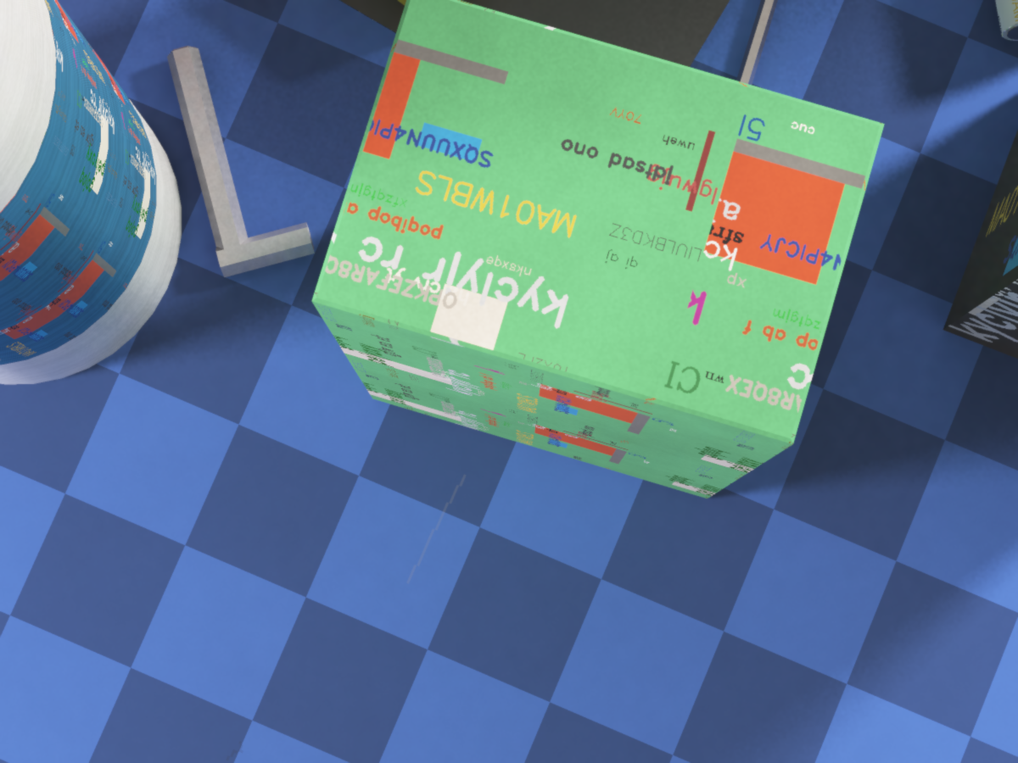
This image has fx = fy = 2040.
Check which of the spot at x=500, y=711 and the box seen at x=591, y=247 is farther from the camera.
the spot at x=500, y=711
What is the true 3D distance from the spot at x=679, y=13 to the box seen at x=591, y=247?
7.8 inches
Determine whether the hex key seen at x=220, y=178 is positioned at a distance of less than 40 inches from the camera. Write 1 for yes and 0 for no.
1
what depth is the spot at x=344, y=664 at
21.4 inches
Can you tell me whether the spot at x=392, y=755 or the spot at x=458, y=80 is closer to the camera?
the spot at x=458, y=80
How far does the spot at x=679, y=13 lie from the point of view of this shot?
22.2 inches
Depth estimate for the spot at x=475, y=355, please.
15.4 inches
Tell me the distance from the viewpoint to the spot at x=17, y=204.
16.0 inches
